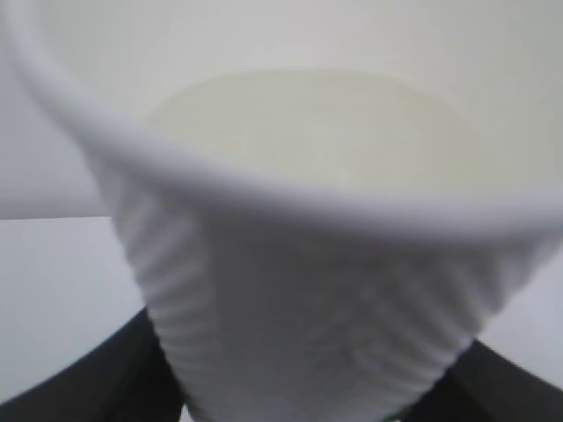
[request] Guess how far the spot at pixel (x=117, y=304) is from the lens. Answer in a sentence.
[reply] It's about 10.8 inches away.
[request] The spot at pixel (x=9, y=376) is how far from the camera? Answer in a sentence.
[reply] The depth is 9.1 inches.
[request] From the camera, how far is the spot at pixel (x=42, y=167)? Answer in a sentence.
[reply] It's about 13.4 inches away.
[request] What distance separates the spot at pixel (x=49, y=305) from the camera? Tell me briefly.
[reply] About 10.7 inches.
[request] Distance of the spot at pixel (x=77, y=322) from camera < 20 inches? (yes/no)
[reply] yes
